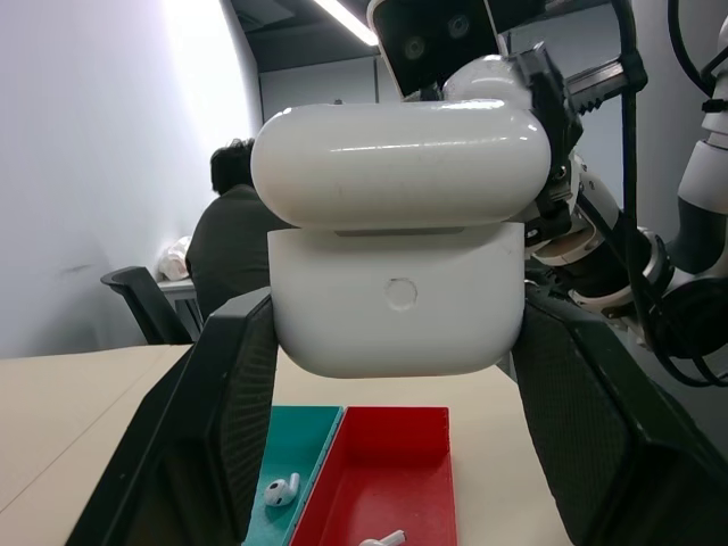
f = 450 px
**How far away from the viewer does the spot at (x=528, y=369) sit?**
roughly 8.9 cm

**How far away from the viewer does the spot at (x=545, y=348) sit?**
roughly 8.2 cm

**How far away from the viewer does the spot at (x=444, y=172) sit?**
roughly 7.2 cm

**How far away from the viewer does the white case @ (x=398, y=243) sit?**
roughly 8.3 cm

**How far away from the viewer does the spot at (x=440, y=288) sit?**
roughly 8.4 cm

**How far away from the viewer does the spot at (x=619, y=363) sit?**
roughly 6.4 cm

